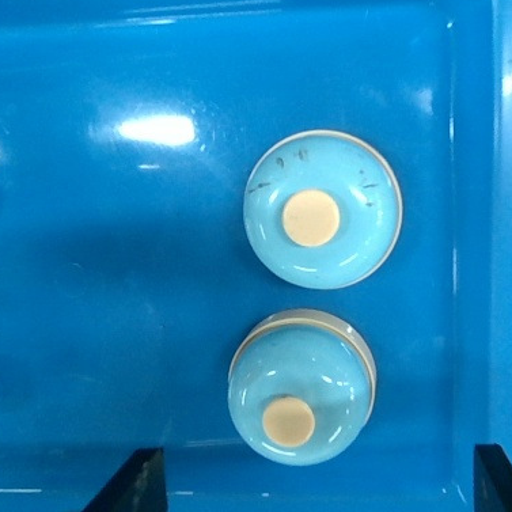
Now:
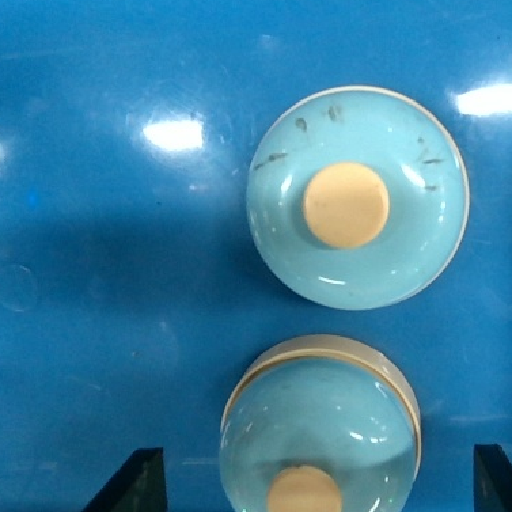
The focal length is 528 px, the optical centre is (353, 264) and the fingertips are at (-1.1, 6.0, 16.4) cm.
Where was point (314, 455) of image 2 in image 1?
[295, 390]
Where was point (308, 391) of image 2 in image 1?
[291, 347]
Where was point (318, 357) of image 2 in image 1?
[298, 324]
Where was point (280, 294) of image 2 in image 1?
[270, 278]
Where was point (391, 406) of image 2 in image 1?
[352, 359]
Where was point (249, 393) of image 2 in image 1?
[248, 351]
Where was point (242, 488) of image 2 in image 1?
[245, 415]
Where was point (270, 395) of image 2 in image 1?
[263, 352]
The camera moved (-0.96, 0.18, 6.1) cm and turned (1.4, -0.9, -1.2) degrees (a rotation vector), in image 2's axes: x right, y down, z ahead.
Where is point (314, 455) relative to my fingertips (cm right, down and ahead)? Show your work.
Match in image 1: (295, 390)
Lens distortion: small
Corrected for the turn = (295, 390) rotated by (-1.4, 0.9, 1.2) degrees = (300, 402)
Shift in y = 402 - 455 = -53 px
Pixels from centre = 402 - 264 = 138 px
Depth = (focal length * move down - pixels from centre * move ahead) / shift = (528 * 0.18 - 138 * 6.1) / (-53) = (95.04 - 841.8) / (-53) = -746.76 / (-53) = 14.1 cm
Right of the camera = (x - centre x) * depth / focal length = (314 - 353) * 14.1 / 528 = -1.0 cm
Down from the camera = (y - centre y) * depth / focal length = (455 - 264) * 14.1 / 528 = 5.1 cm
Offset = (right, down, depth) - fingertips = (-1.0, 5.1, 14.1) - (-1.1, 6.0, 16.4) = (0.1, -0.9, -2.3) cm
Between the fingers? maybe
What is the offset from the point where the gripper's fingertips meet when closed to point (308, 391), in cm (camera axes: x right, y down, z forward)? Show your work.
Match in image 1: (291, 347)
Lens distortion: small
Corrected for the turn = (291, 347) rotated by (-1.4, 0.9, 1.2) degrees = (297, 359)
Shift in y = 359 - 391 = -32 px
Pixels from centre = 359 - 264 = 95 px
Depth = (focal length * move down - pixels from centre * move ahead) / shift = (528 * 0.18 - 95 * 6.1) / (-32) = (95.04 - 579.5) / (-32) = -484.46 / (-32) = 15.1 cm
Right of the camera = (x - centre x) * depth / focal length = (308 - 353) * 15.1 / 528 = -1.3 cm
Down from the camera = (y - centre y) * depth / focal length = (391 - 264) * 15.1 / 528 = 3.6 cm
Offset = (right, down, depth) - fingertips = (-1.3, 3.6, 15.1) - (-1.1, 6.0, 16.4) = (-0.2, -2.4, -1.3) cm
Between the fingers? no
